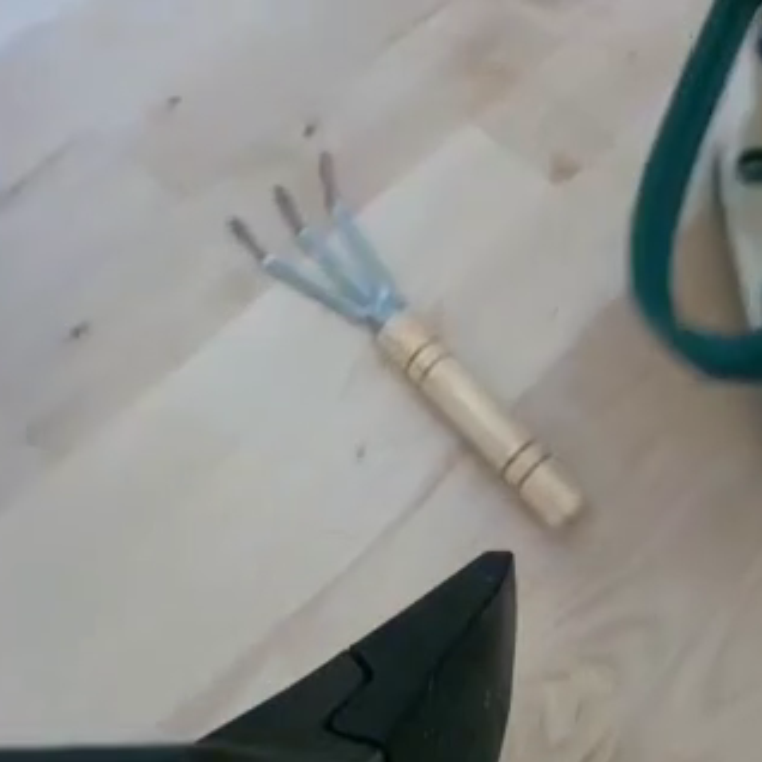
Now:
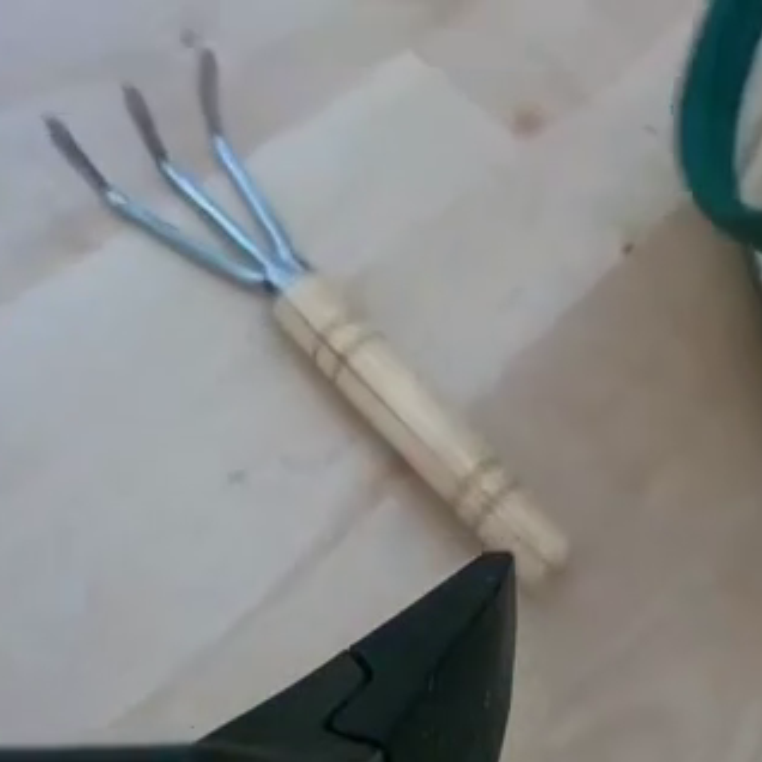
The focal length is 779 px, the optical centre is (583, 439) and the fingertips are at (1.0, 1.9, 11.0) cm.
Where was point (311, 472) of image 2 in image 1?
[404, 453]
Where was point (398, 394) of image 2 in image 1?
[464, 397]
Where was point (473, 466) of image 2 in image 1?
[517, 447]
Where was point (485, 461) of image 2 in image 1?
[525, 443]
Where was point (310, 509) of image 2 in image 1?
[405, 478]
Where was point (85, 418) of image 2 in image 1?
[256, 420]
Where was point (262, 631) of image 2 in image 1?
[376, 561]
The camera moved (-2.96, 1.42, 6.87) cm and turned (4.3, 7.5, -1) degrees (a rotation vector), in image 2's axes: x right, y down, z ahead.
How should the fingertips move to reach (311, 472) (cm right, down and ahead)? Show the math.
Same point in image 1: (404, 453)
Lens distortion: small
Without the rotation = (404, 453) rotated by (-4.3, -7.5, 1) degrees = (291, 509)
Parallax in y = 509 - 472 = 37 px
Pixels from centre = 509 - 439 = 70 px
Depth = (focal length * move down - pixels from centre * move ahead) / parallax = (779 * 1.42 - 70 * 6.87) / 37 = (1106.18 - 480.9) / 37 = 625.28 / 37 = 16.9 cm
Right of the camera = (x - centre x) * depth / focal length = (311 - 583) * 16.9 / 779 = -5.9 cm
Down from the camera = (y - centre y) * depth / focal length = (472 - 439) * 16.9 / 779 = 0.7 cm
From the fingertips = (right, down, depth) - fingertips = (-5.9, 0.7, 16.9) - (1.0, 1.9, 11.0) = (-6.9, -1.2, 5.9) cm
If I closed now, would that point be between the fingertips? no
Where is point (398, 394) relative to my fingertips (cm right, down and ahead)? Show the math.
Same point in image 1: (464, 397)
Lens distortion: small
Without the rotation = (464, 397) rotated by (-4.3, -7.5, 1) degrees = (357, 452)
Parallax in y = 452 - 394 = 58 px
Pixels from centre = 452 - 439 = 13 px
Depth = (focal length * move down - pixels from centre * move ahead) / parallax = (779 * 1.42 - 13 * 6.87) / 58 = (1106.18 - 89.31) / 58 = 1016.87 / 58 = 17.5 cm
Right of the camera = (x - centre x) * depth / focal length = (398 - 583) * 17.5 / 779 = -4.2 cm
Down from the camera = (y - centre y) * depth / focal length = (394 - 439) * 17.5 / 779 = -1.0 cm
From the fingertips = (right, down, depth) - fingertips = (-4.2, -1.0, 17.5) - (1.0, 1.9, 11.0) = (-5.2, -2.9, 6.5) cm
If I closed now, would that point be between the fingertips? no
